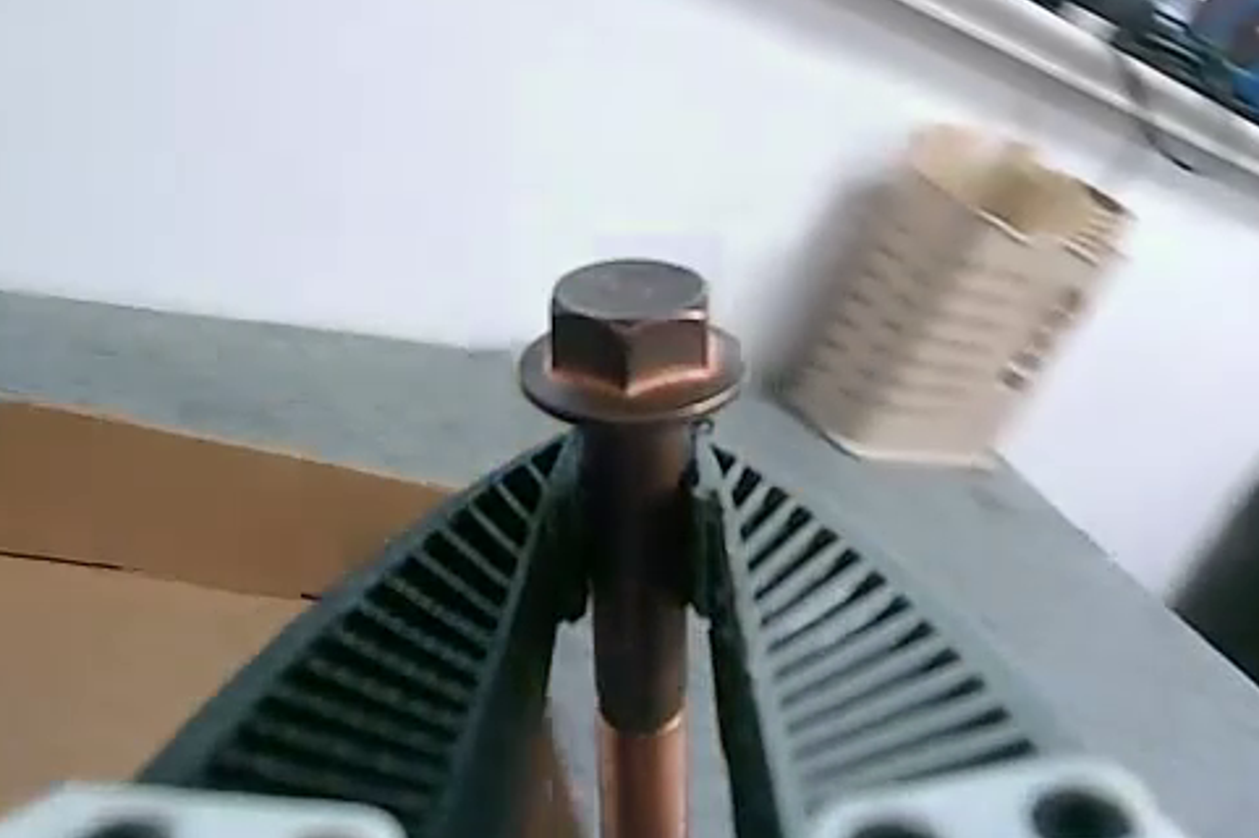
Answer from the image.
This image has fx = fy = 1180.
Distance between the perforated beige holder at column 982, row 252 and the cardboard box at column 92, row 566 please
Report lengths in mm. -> roughly 449 millimetres
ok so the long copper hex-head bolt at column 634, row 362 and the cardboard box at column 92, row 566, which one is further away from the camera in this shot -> the cardboard box
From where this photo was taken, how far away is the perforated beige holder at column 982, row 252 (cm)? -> roughly 63.0 centimetres
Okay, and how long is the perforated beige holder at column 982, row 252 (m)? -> roughly 0.201 metres
